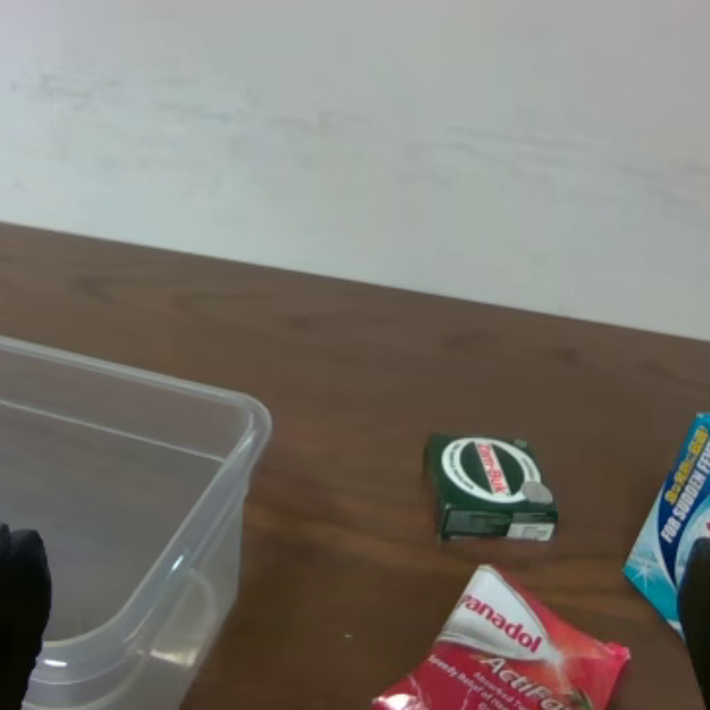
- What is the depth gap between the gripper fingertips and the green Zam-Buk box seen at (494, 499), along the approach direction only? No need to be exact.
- roughly 20 cm
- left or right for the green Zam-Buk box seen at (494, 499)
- right
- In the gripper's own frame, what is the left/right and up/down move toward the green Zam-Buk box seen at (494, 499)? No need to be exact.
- right: 7 cm, down: 14 cm
